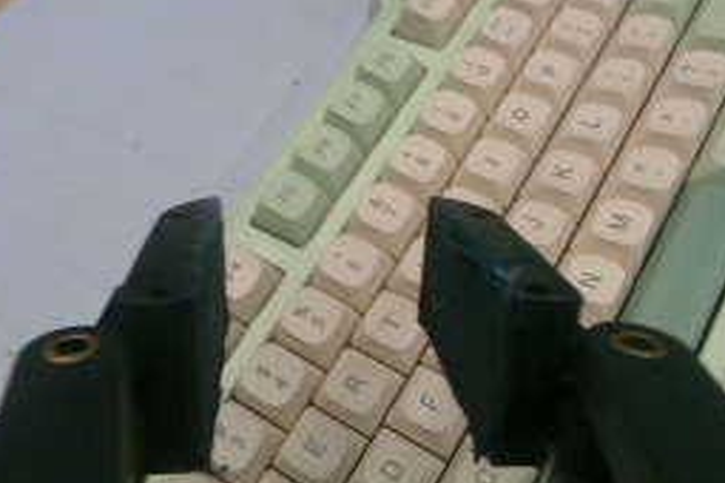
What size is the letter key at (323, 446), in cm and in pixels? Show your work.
True span ≈ 1.6 cm
Edges: (301, 482), (337, 424)
Apparent span = √((337 − 301)² + (482 − 424)²) = 68 px
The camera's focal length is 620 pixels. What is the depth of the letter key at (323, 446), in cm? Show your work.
Distance = focal length × true span / apparent span = 620 × 1.6 / 68 = 14.6 cm
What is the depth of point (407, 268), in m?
0.166
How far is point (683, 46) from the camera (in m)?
0.182
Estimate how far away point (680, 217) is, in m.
0.158
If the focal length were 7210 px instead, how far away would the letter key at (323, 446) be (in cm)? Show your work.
Distance = focal length × true span / apparent span = 7210 × 1.6 / 68 = 169.6 cm
